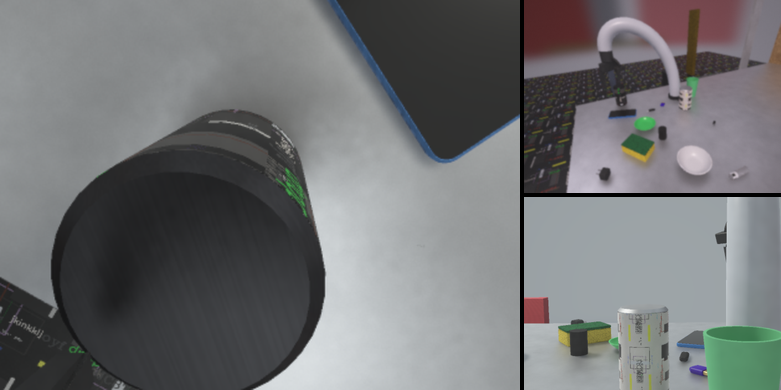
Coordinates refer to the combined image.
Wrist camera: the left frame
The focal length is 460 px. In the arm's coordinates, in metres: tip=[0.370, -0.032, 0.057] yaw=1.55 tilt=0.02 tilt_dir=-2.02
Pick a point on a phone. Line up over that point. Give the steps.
Phone: at (437, 20)
Where the gripper would land: (310, 331)
Error right in the image ≈ 0.057 m
Error up in the image ≈ 0.082 m
Image right, in the arm's axes = (cos(yaw), sin(yaw)) = (cos(1.55), sin(1.55)) = (0.021, 1.000)
Image up, in the arm's axes = (-sin(yaw), cos(yaw)) = (-1.000, 0.021)
Move = error right · image right + error up · image up = 0.057 · (0.021, 1.000) + 0.082 · (-1.000, 0.021) = (-0.081, 0.059) m
New position = tip + move = (0.370, -0.032) + (-0.081, 0.059) = (0.289, 0.027) m
Length of the move = √((-0.081)² + 0.059²) = 0.100 m
Lined up before the move (within 0.02 m)? 0.100 ≥ 0.02, so no
